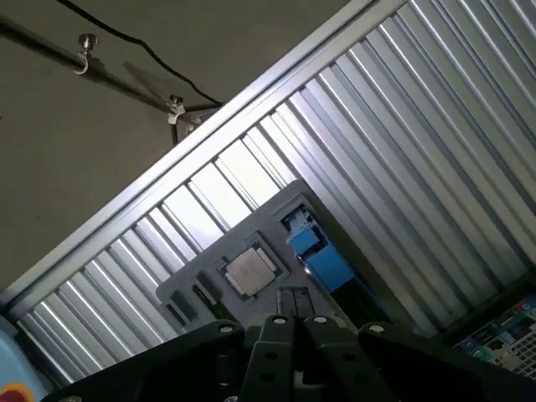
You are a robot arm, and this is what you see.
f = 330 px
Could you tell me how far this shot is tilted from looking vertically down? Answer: approx. 5°
